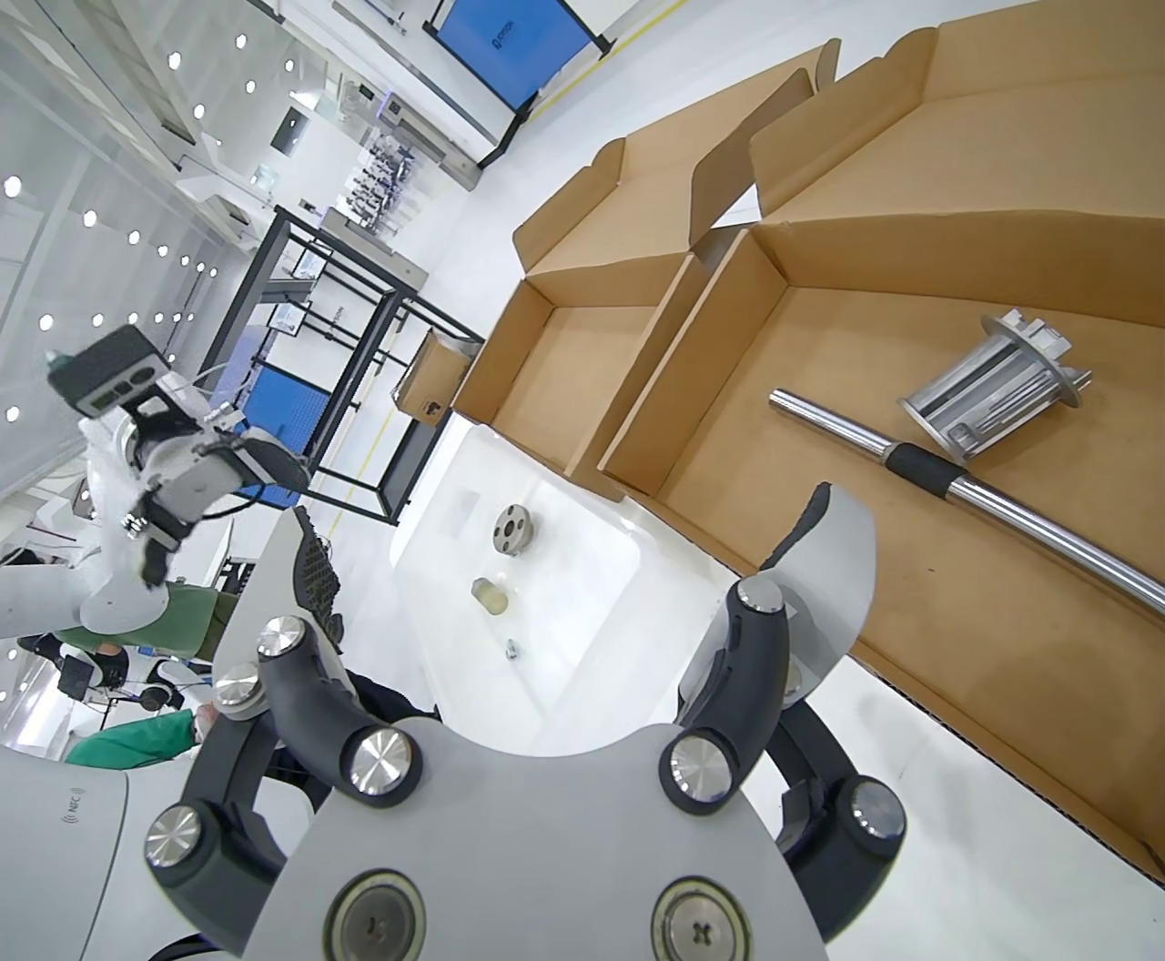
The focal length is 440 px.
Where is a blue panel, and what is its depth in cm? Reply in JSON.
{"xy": [508, 31], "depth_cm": 317.6}
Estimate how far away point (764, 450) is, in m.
0.304
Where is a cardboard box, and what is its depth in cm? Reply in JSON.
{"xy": [584, 362], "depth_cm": 52.2}
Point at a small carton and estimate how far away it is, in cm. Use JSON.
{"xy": [435, 377], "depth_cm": 146.2}
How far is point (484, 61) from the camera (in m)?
3.492
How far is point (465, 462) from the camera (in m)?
0.470
